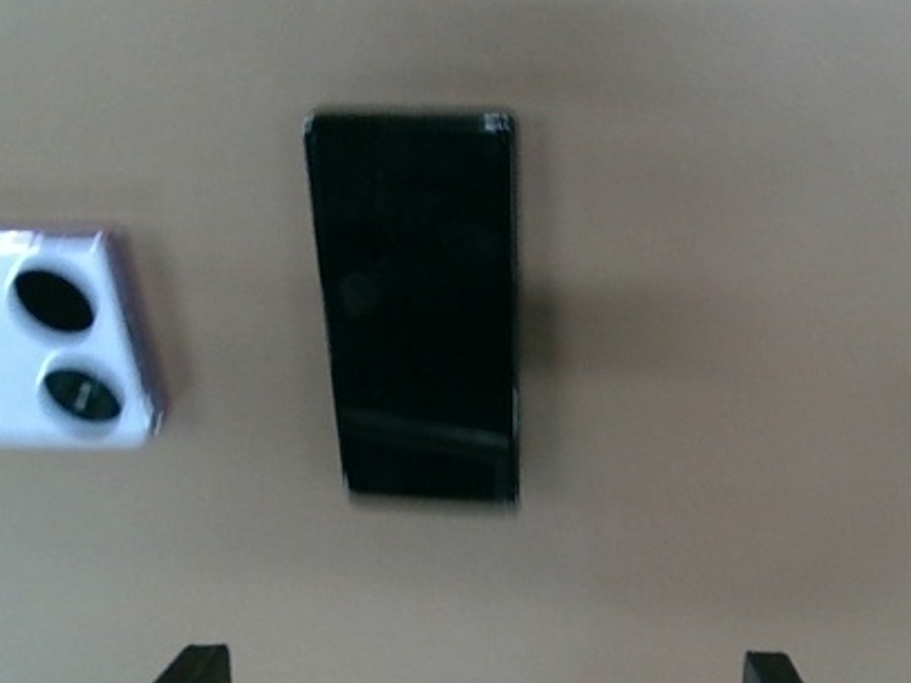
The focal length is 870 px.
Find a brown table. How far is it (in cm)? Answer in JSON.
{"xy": [896, 354], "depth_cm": 32.3}
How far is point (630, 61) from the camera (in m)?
0.281
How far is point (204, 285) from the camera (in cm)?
32.8
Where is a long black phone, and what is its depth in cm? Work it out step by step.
Pixel: (415, 307)
Endpoints: (325, 310), (518, 307)
Apparent size = √((518 - 325)² + (310 - 307)²) = 193 px
Real size ≈ 7.1 cm
Depth = focal length · real size / apparent size = 870 · 7.1 / 193 = 32.0 cm
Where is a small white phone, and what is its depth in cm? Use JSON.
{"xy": [36, 337], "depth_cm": 32.7}
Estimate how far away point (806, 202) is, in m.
0.299
